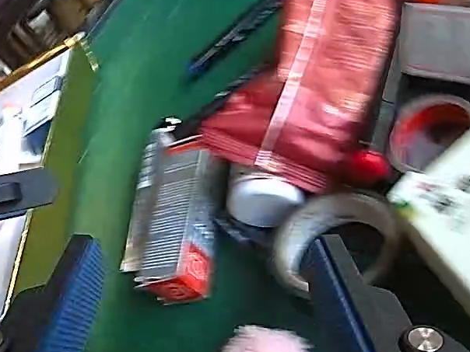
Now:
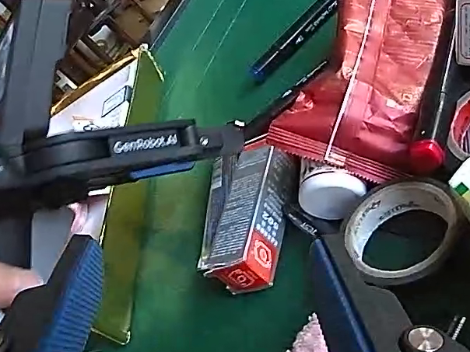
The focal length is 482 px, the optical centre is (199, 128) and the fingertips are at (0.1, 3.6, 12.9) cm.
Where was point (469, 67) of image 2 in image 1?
[416, 76]
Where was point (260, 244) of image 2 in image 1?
[193, 255]
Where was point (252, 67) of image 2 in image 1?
[189, 64]
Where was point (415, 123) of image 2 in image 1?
[355, 132]
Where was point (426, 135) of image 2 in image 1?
[366, 145]
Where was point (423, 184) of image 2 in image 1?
[361, 196]
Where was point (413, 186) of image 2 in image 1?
[351, 197]
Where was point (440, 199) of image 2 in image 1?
[378, 212]
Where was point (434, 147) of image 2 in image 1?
[374, 158]
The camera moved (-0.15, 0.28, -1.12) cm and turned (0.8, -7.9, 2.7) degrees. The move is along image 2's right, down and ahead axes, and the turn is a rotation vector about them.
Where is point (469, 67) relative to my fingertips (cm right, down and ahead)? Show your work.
In image 1: (416, 76)
Lens distortion: too large to triangulate
Depth ~ 20.2 cm
Right of the camera ~ 12.9 cm
Down from the camera ~ -2.9 cm
From the fingertips = (right, down, depth) - fingertips = (12.9, -2.9, 20.2) - (0.1, 3.6, 12.9) = (12.8, -6.5, 7.3) cm
Is that point where the fingertips would close? no
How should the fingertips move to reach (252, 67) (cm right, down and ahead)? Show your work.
In image 1: (189, 64)
Lens distortion: small
Without the rotation = (189, 64) rotated by (-0.8, 7.9, -2.7) degrees = (253, 69)
Parallax in y = 69 - 67 = 2 px, too small to triangulate
Depth ~ 37.0 cm
Right of the camera = (x - centre x) * depth / focal length = (252 - 199) * 37.0 / 482 = 4.1 cm
Down from the camera = (y - centre y) * depth / focal length = (67 - 128) * 37.0 / 482 = -4.7 cm
From the fingertips = (right, down, depth) - fingertips = (4.1, -4.7, 37.0) - (0.1, 3.6, 12.9) = (4.0, -8.3, 24.1) cm
Is that point where the fingertips would close? no
